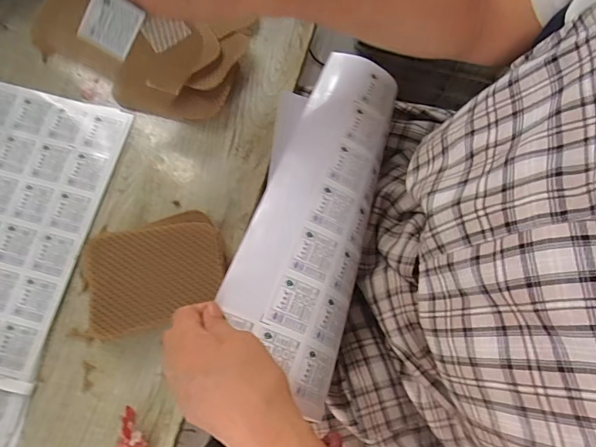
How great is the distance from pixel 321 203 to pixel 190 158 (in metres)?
0.168

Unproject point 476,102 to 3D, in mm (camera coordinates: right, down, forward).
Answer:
(122, -82, 290)

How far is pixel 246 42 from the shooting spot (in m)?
0.495

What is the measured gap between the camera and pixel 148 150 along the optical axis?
475 millimetres

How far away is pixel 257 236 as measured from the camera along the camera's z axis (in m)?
0.367

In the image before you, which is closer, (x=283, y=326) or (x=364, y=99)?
(x=283, y=326)

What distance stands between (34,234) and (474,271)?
0.425 metres

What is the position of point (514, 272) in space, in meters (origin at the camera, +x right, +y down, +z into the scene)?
(0.108, 0.024, 0.211)

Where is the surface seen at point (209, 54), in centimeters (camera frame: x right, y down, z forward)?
(-9.6, -18.4, 48.1)

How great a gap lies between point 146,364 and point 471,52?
1.340 feet

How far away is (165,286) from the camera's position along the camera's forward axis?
410mm

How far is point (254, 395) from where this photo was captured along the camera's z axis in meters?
0.270

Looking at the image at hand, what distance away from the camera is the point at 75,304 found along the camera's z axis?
0.436 metres

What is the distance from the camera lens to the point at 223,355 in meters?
0.290

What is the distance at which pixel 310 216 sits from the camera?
1.237 feet

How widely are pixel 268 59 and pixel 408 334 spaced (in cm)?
33.3

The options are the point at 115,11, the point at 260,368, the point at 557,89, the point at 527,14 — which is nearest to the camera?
the point at 557,89

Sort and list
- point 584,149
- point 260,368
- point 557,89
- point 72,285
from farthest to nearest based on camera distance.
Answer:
point 72,285 > point 260,368 > point 557,89 > point 584,149

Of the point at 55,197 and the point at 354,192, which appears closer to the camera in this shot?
the point at 354,192

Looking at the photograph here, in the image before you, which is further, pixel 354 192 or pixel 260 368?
pixel 354 192

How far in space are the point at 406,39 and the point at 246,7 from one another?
0.137 metres

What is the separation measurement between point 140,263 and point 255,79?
23.6cm

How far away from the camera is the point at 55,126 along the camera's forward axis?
484mm
